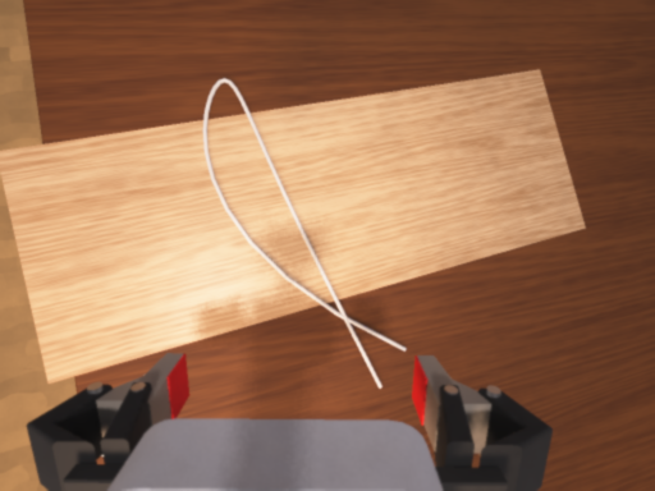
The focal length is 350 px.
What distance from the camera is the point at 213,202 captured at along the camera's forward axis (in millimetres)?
329

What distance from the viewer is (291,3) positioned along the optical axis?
365 mm

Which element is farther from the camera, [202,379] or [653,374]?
[653,374]

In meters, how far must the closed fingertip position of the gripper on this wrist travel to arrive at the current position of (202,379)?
0.202

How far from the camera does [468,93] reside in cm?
40.1

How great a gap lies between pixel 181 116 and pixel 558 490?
0.555 m

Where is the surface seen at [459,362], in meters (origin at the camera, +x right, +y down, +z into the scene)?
(0.140, 0.124, 0.368)

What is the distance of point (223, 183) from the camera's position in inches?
13.10

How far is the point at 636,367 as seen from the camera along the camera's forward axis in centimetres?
41.6

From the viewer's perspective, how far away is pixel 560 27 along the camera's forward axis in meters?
0.439

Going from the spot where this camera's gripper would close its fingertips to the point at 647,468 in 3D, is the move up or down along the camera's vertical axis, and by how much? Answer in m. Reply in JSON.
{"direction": "down", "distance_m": 0.205}

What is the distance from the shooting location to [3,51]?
90.3 centimetres

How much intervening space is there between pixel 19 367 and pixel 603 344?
117.7 cm

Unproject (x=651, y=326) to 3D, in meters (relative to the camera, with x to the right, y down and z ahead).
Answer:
(0.398, 0.100, 0.426)

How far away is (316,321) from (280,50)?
0.915 ft

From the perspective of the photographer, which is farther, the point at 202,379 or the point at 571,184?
the point at 571,184

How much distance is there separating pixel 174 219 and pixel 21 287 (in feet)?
2.742

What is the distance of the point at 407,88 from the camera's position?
0.385 meters

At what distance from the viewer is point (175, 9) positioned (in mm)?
339

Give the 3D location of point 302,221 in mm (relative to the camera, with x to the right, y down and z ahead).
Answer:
(-25, -24, 346)

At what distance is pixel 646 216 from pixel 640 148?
3.49 inches

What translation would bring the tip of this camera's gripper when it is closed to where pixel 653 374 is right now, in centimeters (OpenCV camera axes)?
(40.6, 9.9, 26.9)

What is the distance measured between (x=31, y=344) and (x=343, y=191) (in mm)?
949

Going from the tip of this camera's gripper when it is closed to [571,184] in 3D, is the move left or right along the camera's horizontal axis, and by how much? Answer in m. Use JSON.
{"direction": "right", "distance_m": 0.306}

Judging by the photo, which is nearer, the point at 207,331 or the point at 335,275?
the point at 207,331
